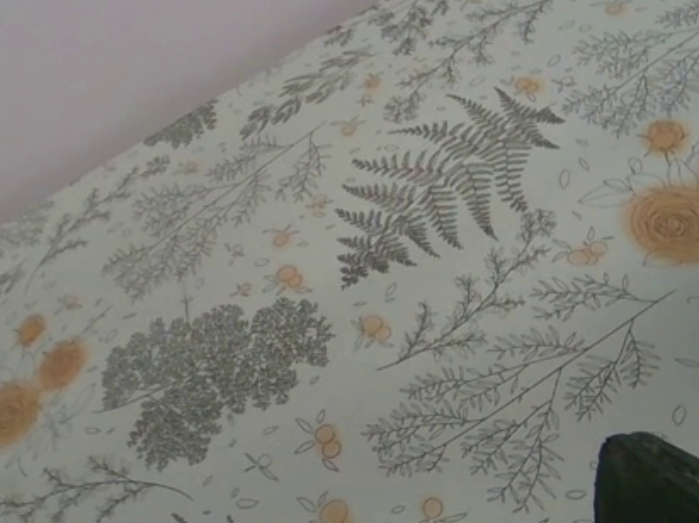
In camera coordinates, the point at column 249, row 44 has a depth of 51.3 centimetres.
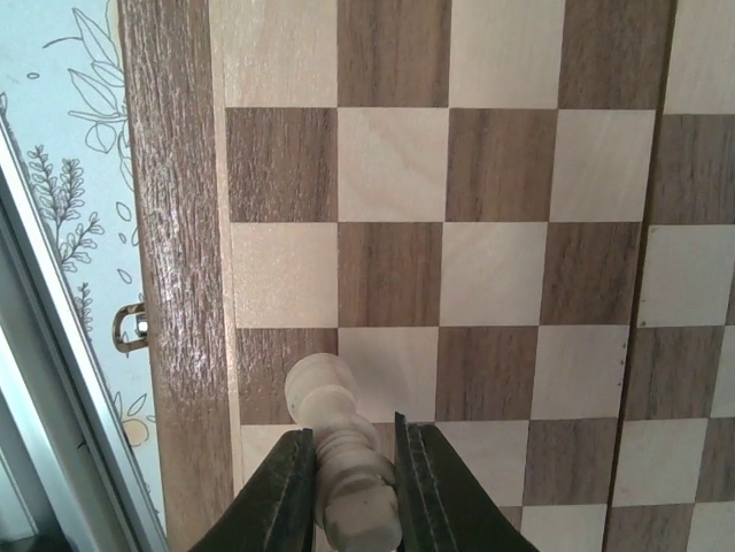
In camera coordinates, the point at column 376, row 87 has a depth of 13.1 centimetres.
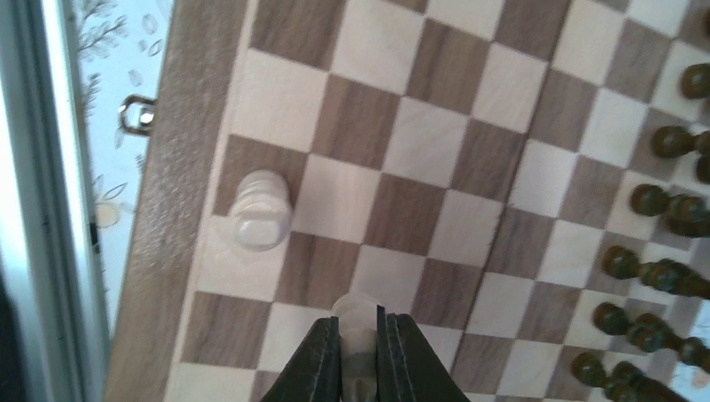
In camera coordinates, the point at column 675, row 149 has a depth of 17.3 centimetres.
